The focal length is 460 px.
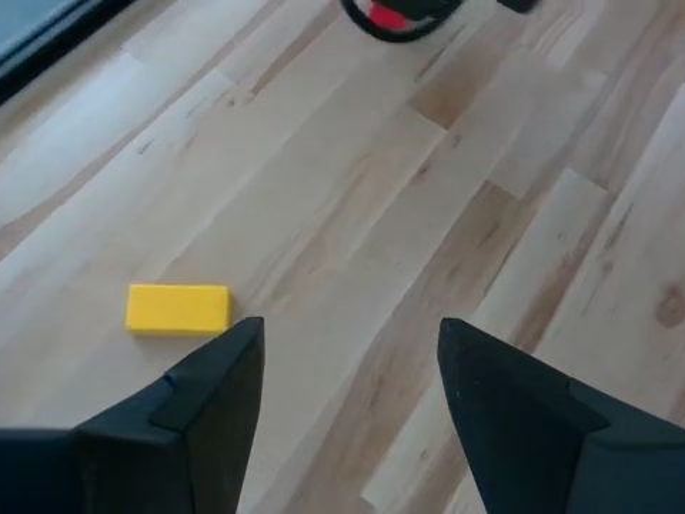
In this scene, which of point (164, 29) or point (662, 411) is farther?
point (164, 29)

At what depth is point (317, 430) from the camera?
0.910 ft

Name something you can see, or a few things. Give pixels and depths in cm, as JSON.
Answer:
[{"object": "yellow block", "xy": [177, 309], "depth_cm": 27.7}]

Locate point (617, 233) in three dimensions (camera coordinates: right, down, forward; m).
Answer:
(0.198, -0.017, 0.344)

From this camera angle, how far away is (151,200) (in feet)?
1.03

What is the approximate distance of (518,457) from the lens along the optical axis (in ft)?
0.25

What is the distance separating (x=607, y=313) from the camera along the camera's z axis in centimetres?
32.1

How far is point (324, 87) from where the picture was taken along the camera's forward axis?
0.36m

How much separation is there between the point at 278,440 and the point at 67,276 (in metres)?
0.17

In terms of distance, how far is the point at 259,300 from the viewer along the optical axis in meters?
0.30

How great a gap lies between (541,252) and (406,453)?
16.8 centimetres

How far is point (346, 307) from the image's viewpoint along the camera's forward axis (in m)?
0.30

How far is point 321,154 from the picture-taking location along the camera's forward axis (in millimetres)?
343

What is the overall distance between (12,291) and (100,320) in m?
0.06

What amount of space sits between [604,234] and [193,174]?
299 mm

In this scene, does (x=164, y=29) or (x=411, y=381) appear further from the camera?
(x=164, y=29)

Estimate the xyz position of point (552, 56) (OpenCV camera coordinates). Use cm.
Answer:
(17.8, -17.0, 40.1)

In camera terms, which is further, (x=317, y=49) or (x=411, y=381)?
(x=317, y=49)
